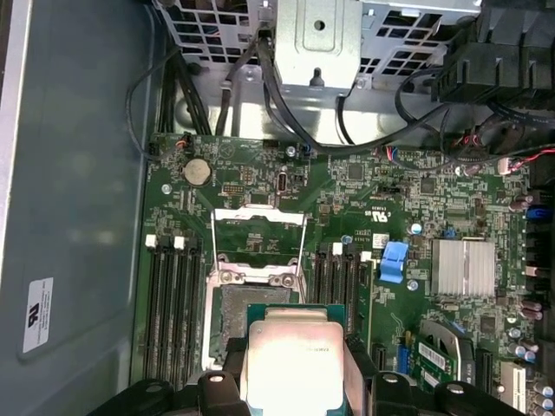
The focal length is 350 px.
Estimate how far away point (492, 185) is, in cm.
27.3
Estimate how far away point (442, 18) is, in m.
0.207
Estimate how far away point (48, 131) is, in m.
0.148
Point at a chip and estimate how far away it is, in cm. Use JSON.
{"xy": [355, 173], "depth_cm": 27.1}
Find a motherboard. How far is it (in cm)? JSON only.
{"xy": [414, 249], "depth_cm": 26.8}
